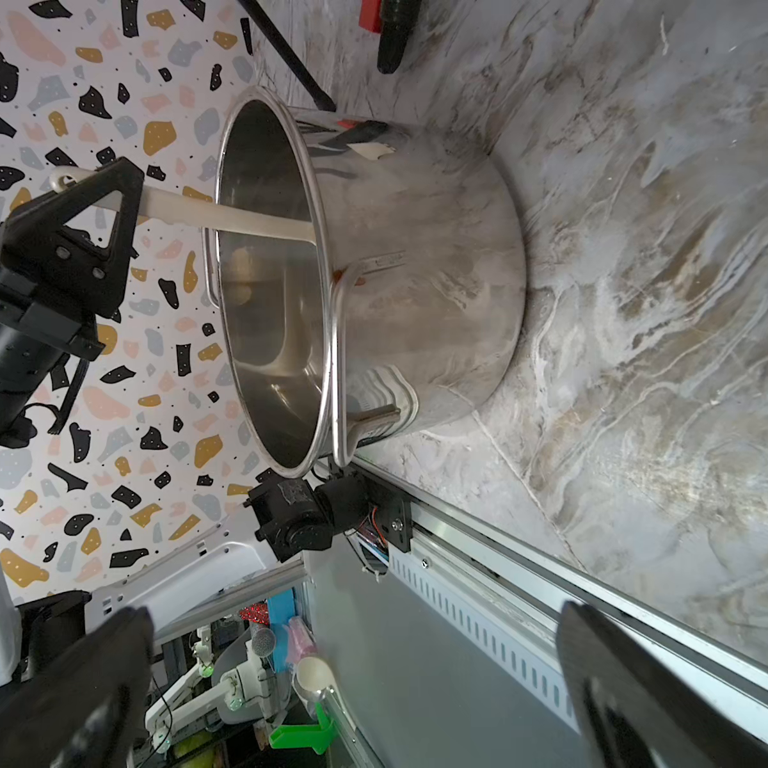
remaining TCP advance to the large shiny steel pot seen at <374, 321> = 17 cm.
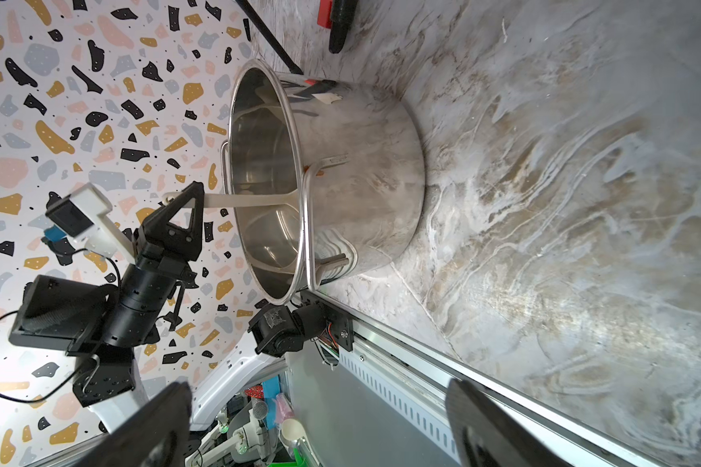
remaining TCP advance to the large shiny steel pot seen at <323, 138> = 19 cm.
